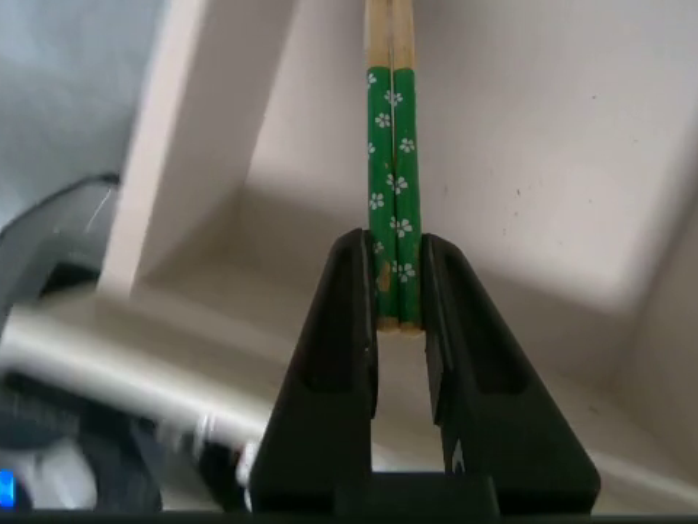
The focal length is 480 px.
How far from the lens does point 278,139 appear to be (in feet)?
1.227

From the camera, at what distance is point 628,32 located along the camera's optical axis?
327mm

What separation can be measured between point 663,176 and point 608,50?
0.100 metres

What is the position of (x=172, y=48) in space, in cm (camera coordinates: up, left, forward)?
(10.9, 9.0, 24.8)

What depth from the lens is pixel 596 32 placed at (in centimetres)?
33.0

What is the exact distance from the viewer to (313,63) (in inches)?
14.16

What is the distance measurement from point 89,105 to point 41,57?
0.341ft

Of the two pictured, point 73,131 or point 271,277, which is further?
point 73,131

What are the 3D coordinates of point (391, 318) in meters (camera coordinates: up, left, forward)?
(-0.015, -0.012, 0.129)

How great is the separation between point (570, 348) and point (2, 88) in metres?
0.918

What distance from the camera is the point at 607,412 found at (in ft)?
1.097

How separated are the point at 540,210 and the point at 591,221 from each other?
3.9 cm

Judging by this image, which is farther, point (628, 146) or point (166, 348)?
point (628, 146)

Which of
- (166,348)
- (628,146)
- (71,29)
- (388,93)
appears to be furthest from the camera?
(71,29)

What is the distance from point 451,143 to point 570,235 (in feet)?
0.375

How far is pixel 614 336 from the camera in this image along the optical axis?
37.0cm

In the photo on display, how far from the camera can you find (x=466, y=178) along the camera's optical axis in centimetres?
36.0

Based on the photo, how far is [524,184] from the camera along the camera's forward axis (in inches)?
14.10

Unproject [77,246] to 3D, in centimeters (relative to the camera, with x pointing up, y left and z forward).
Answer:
(1.8, 31.7, 57.0)

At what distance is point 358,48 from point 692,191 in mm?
264

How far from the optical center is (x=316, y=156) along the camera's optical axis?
37.2 centimetres

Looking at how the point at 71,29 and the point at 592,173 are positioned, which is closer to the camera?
the point at 592,173

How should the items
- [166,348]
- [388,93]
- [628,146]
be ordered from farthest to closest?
[628,146]
[166,348]
[388,93]
